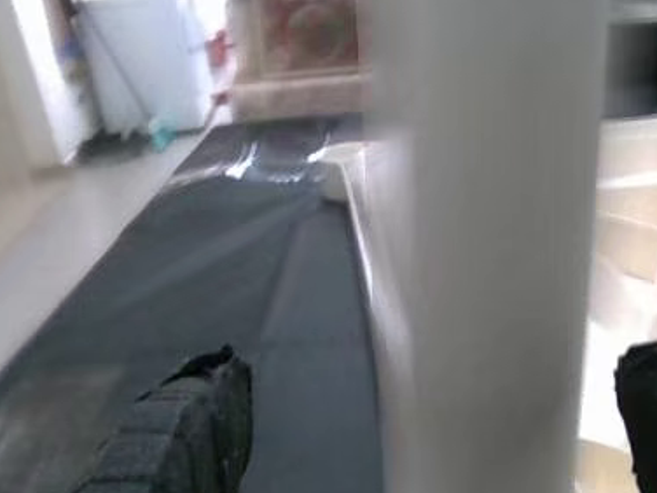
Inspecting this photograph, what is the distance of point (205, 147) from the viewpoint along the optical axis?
863mm

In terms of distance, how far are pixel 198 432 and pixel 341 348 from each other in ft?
1.074

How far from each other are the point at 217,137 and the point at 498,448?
823 mm

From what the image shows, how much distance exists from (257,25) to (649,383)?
1.167 metres

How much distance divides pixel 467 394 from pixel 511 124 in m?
0.039

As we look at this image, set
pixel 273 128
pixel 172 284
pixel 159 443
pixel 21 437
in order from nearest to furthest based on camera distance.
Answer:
pixel 159 443 < pixel 21 437 < pixel 172 284 < pixel 273 128

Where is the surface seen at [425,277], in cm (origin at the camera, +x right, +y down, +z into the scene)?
(1.4, 0.4, 10.2)

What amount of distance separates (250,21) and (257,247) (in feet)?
2.363

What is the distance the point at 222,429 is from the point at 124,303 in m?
0.433

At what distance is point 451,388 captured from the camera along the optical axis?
10.4 cm

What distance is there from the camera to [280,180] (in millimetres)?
719

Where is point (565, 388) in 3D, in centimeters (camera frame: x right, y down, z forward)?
(3.5, 2.1, 10.3)

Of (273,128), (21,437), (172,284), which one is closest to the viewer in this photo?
(21,437)

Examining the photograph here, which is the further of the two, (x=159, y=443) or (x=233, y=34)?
(x=233, y=34)

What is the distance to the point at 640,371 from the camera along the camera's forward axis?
0.092 meters

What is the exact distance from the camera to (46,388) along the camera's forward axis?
1.356 feet

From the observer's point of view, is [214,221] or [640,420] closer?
[640,420]

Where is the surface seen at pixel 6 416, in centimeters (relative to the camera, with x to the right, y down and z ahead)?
(-17.1, 9.1, 39.0)

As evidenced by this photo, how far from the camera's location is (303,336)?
42.5 centimetres

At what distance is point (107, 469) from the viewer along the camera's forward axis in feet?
0.239

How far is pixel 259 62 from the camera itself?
47.67 inches

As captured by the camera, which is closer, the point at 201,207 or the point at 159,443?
the point at 159,443

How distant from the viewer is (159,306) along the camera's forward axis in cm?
49.3
